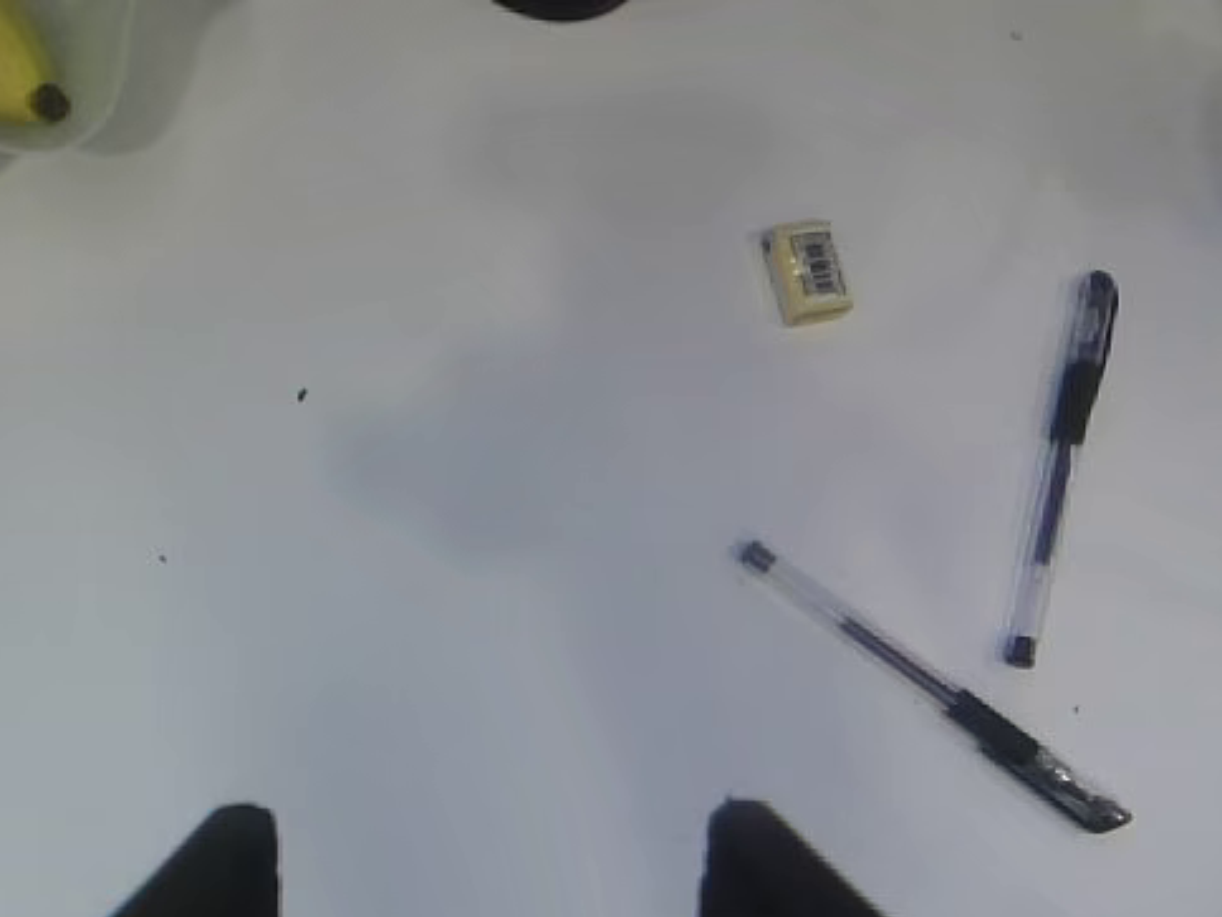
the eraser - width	0.02 meters
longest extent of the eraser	0.04 meters
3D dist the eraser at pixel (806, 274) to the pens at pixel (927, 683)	0.14 meters
